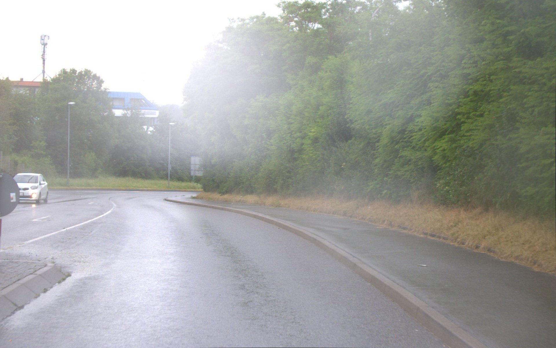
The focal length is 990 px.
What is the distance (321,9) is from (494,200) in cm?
3441

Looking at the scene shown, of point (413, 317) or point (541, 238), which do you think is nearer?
point (413, 317)

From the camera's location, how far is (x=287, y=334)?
893 cm

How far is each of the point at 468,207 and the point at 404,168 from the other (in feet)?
18.0

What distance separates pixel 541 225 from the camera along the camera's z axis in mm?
16200

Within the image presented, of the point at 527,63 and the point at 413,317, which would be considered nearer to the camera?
the point at 413,317

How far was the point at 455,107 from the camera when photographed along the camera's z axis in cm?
2190

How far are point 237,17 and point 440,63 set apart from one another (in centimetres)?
4730

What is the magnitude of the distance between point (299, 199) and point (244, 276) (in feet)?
89.1

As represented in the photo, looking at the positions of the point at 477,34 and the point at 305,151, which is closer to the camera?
the point at 477,34

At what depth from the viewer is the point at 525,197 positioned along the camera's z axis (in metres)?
17.4

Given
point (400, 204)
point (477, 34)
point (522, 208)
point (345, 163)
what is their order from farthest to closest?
1. point (345, 163)
2. point (400, 204)
3. point (477, 34)
4. point (522, 208)

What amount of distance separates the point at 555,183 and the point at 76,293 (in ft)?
25.6

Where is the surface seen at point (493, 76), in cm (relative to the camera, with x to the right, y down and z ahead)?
(433, -186, 1975)

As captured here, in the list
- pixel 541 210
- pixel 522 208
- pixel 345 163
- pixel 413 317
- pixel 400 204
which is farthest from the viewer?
pixel 345 163

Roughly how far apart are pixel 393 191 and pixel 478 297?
16608 millimetres

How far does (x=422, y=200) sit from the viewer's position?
24980 mm

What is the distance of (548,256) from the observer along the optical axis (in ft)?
45.8

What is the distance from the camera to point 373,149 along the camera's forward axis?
98.7 ft

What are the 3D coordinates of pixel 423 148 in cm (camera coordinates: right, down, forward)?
(377, -56, 2537)

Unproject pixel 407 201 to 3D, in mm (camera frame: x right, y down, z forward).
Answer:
(3519, 828, 26648)

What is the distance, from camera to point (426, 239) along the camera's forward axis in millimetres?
19288

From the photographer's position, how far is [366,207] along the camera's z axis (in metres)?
29.3
